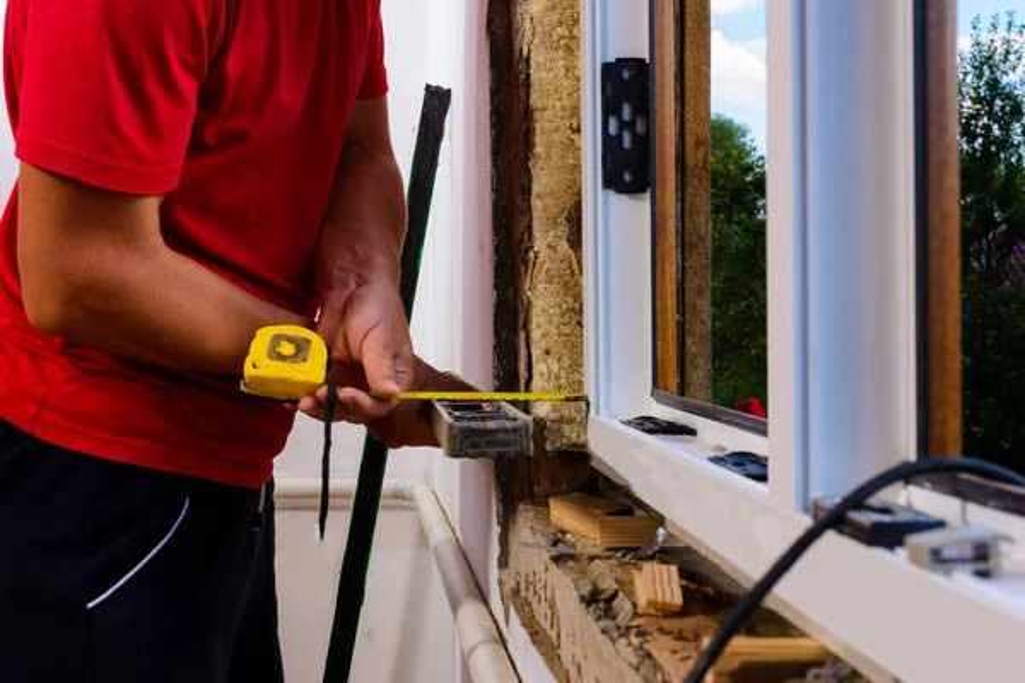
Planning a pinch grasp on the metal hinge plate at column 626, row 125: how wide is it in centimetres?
Close to 5 cm.
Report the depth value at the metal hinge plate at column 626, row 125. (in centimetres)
133 cm or so.
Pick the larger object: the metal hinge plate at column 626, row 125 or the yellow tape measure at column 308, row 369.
The yellow tape measure, in real size.
